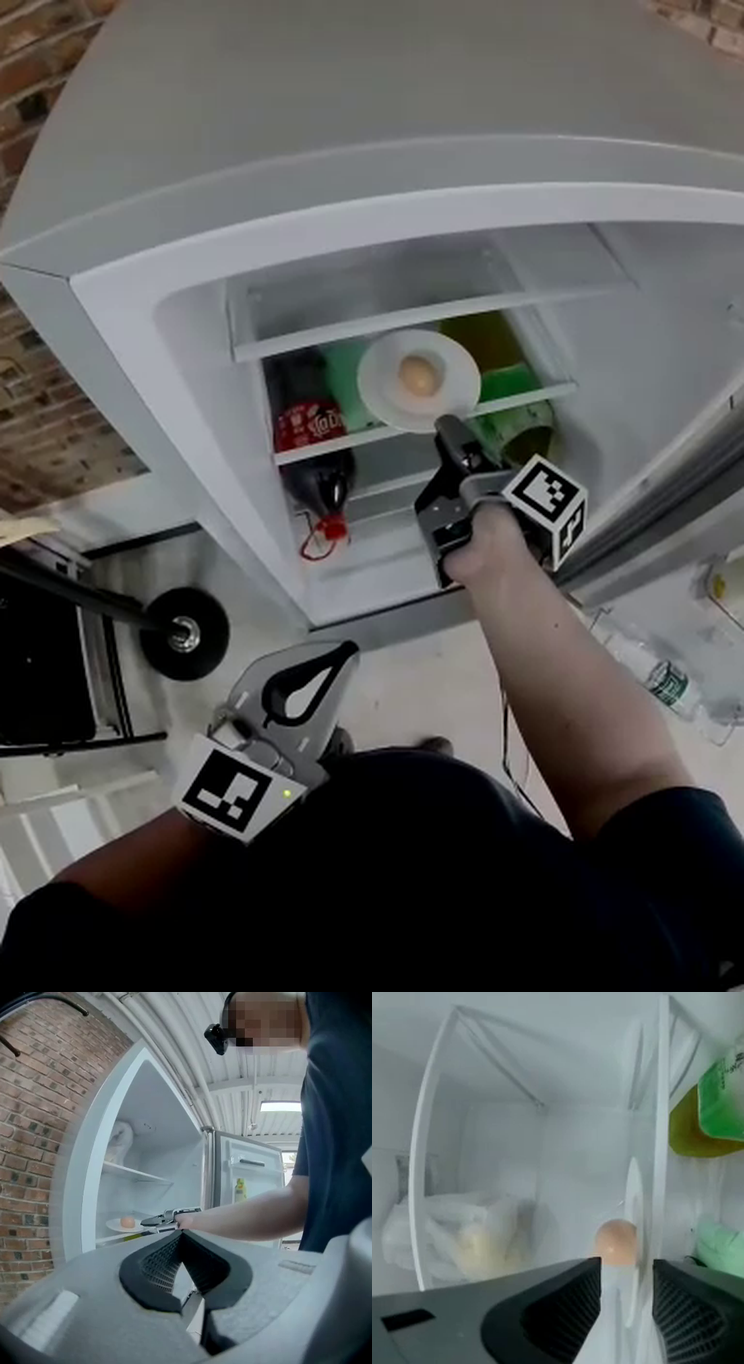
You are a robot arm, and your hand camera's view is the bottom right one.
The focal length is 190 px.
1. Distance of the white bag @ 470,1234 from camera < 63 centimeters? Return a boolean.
true
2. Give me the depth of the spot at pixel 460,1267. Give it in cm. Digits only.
31.1
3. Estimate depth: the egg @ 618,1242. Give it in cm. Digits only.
13.7
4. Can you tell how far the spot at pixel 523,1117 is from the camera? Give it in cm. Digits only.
45.0
